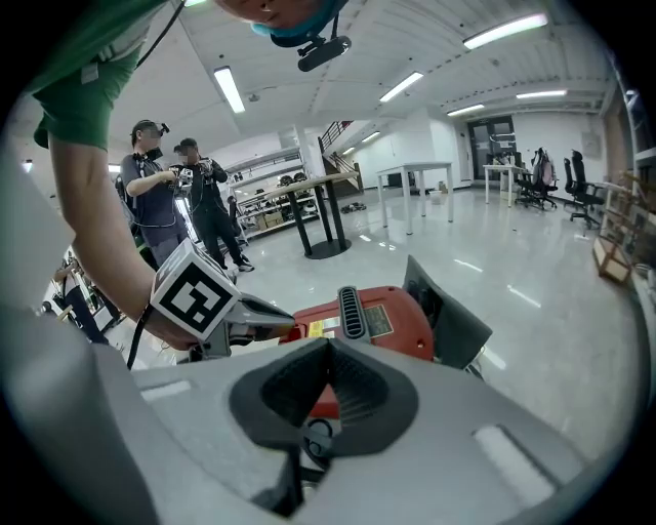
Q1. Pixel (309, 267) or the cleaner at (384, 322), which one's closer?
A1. cleaner at (384, 322)

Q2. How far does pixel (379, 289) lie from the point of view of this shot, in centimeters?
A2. 27.5

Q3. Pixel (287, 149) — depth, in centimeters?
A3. 306.1

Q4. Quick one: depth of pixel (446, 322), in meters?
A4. 0.234

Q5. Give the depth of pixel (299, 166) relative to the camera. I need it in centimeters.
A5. 345.8

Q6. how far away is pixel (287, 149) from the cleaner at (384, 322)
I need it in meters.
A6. 4.081

